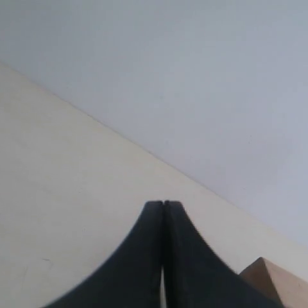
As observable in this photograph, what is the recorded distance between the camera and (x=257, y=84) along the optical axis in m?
0.673

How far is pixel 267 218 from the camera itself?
2.892ft

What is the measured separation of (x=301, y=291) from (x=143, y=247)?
423 millimetres

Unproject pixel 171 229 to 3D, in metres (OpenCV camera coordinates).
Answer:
(0.005, 0.022, 0.094)

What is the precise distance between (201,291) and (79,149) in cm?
50.9

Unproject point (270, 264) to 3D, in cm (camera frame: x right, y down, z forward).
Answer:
(15.3, 14.6, 42.3)

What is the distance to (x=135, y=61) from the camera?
2.093 ft

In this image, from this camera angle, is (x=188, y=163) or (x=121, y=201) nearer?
(x=121, y=201)

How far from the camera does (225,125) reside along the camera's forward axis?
2.374ft

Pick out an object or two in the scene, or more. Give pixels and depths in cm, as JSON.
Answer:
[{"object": "box", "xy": [283, 282], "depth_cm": 40.9}]

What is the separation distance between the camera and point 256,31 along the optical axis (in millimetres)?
615

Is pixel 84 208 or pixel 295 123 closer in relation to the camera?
pixel 84 208

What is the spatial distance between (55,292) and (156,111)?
448 mm

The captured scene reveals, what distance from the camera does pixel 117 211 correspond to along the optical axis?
0.488 m

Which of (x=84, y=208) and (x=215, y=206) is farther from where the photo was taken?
(x=215, y=206)

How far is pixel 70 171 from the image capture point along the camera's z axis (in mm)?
492

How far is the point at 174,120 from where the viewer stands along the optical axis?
71.1 cm

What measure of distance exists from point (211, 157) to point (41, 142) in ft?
1.359
